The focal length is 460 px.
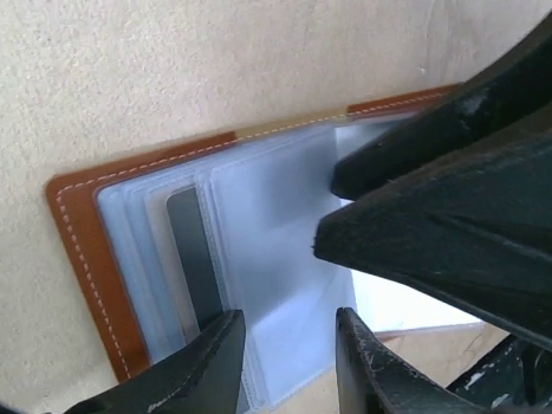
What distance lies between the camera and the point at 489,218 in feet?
0.371

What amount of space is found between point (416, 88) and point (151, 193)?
114mm

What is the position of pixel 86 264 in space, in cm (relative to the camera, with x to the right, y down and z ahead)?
(-5.5, 1.7, 13.8)

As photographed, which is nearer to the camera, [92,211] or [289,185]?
[92,211]

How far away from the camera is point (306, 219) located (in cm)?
16.9

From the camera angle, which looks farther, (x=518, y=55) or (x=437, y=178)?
(x=518, y=55)

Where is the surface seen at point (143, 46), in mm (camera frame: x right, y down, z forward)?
(-36, -44, 134)

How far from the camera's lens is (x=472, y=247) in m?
0.119

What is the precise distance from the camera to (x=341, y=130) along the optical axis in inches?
6.73

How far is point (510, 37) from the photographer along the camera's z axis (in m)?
0.208

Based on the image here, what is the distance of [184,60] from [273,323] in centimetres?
9.5

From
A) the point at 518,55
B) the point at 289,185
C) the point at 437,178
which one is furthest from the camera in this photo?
the point at 289,185

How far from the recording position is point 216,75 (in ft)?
0.478

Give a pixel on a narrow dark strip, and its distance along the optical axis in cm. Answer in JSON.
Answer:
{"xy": [196, 263], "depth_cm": 15.1}

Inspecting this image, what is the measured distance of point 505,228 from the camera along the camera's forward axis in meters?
0.112

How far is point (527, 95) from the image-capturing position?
0.133 meters

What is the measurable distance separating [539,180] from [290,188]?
8.2 centimetres

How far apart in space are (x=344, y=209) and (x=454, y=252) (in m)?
0.032
